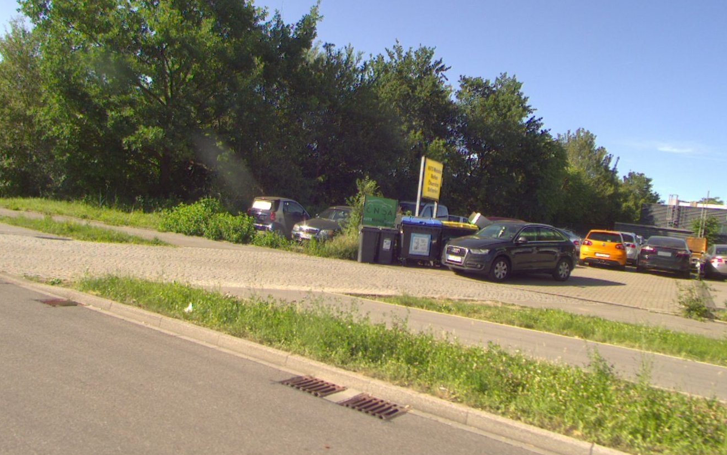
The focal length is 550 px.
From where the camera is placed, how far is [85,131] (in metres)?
21.8

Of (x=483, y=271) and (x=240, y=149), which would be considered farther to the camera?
(x=240, y=149)

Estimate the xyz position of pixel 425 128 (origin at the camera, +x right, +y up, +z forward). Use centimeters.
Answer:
(395, 610, 3526)

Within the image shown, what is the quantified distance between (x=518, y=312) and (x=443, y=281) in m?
3.63

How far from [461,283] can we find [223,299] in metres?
6.78

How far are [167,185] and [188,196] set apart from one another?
1.42 meters

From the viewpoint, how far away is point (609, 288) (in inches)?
618

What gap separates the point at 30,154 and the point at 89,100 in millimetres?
4822

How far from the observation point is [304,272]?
1269 centimetres

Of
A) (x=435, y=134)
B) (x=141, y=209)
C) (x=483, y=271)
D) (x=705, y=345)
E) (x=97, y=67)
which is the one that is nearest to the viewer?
(x=705, y=345)

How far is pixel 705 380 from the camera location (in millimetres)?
6797

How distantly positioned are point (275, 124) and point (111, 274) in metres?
16.5

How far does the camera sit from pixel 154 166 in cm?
2585

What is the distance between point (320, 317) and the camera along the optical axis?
23.7ft

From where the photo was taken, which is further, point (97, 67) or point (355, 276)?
point (97, 67)

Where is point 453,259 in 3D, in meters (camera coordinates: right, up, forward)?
(2.44, -0.86, 14.98)

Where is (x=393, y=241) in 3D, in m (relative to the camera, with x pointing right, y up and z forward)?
(0.88, -0.41, 16.29)

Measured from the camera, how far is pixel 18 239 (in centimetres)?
1313

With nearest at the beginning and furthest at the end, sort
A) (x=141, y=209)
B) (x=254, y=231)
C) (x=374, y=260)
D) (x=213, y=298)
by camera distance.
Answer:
1. (x=213, y=298)
2. (x=374, y=260)
3. (x=254, y=231)
4. (x=141, y=209)

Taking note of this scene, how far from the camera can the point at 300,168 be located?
2538 centimetres

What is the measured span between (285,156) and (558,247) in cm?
1572

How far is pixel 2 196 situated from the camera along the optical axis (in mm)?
23408

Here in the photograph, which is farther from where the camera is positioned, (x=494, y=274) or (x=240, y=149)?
(x=240, y=149)
